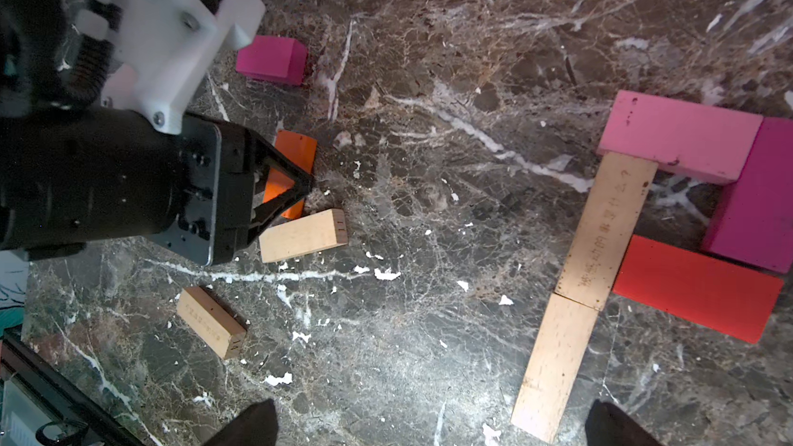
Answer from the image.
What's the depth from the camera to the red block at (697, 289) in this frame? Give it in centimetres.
15.0cm
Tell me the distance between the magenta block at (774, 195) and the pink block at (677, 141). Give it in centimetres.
4.4cm
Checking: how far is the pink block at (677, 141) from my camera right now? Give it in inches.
6.0in
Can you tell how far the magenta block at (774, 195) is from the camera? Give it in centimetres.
14.0cm
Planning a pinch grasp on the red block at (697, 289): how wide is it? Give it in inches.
1.2in
